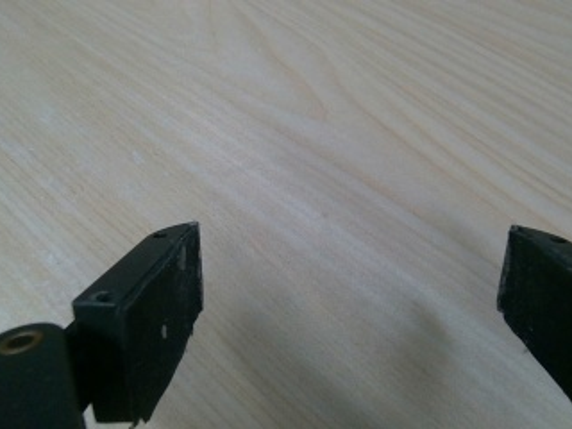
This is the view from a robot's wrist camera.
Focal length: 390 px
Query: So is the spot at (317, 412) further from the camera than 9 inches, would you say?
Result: Nope
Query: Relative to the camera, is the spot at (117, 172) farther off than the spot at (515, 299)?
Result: Yep
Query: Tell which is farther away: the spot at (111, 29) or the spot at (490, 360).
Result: spot at (111, 29)
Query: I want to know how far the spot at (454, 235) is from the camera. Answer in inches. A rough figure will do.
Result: 5
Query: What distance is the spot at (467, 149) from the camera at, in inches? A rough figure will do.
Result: 6
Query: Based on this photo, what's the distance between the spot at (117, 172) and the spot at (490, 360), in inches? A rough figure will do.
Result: 5
